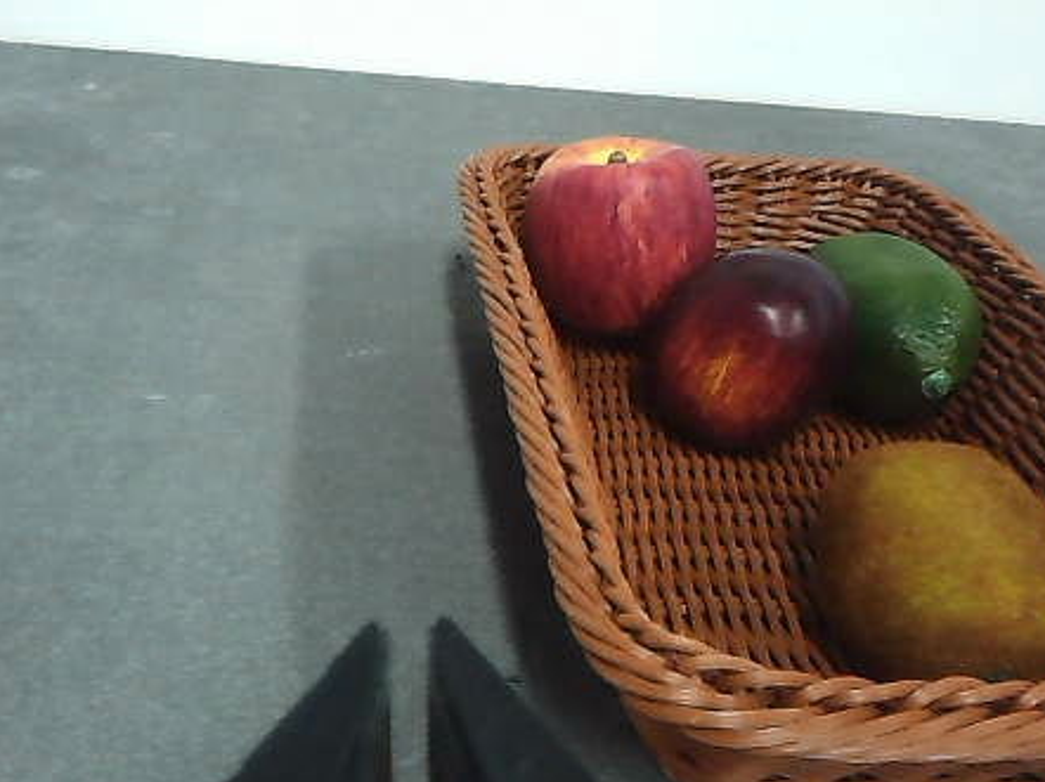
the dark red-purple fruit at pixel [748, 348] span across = 2.6 in
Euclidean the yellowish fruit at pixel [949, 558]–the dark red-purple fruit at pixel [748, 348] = 3.6 in
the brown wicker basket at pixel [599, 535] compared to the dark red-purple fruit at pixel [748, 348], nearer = the brown wicker basket
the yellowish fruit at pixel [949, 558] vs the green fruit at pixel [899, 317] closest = the yellowish fruit
